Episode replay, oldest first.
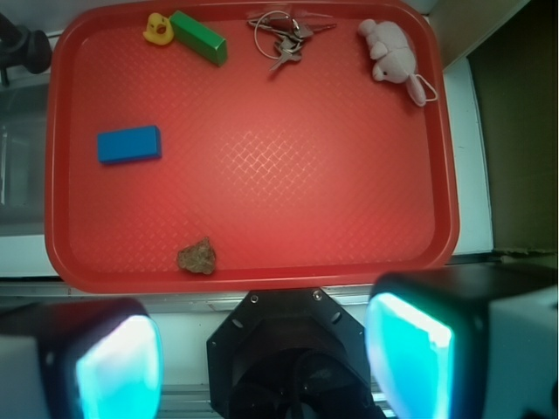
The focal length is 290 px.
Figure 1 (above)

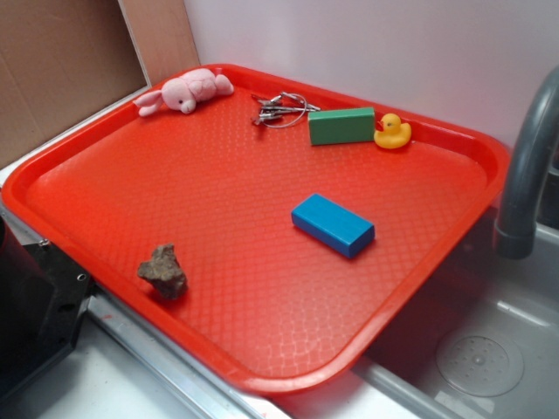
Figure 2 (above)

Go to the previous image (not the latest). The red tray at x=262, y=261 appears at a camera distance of 288 millimetres.
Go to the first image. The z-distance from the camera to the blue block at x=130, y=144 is 289 millimetres.
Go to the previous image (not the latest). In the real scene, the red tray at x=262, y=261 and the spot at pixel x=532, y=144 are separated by 283 millimetres, point to point.
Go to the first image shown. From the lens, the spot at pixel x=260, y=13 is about 304 millimetres away.
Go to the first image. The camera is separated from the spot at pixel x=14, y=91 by 306 millimetres.
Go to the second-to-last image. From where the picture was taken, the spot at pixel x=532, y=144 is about 249 millimetres away.
